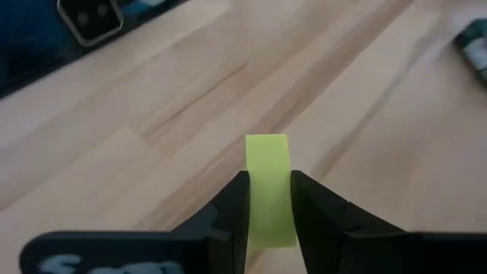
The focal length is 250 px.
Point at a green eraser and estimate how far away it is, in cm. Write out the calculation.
Pixel: (271, 227)
Endpoints: (268, 135), (272, 247)
Size in pixels = √((272 - 268)² + (247 - 135)²) = 112 px
Real size ≈ 4.7 cm
Distance = focal length · real size / size in pixels = 250 · 4.7 / 112 = 10.5 cm
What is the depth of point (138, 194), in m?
0.168
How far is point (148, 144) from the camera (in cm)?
18.7
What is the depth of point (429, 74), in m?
0.237
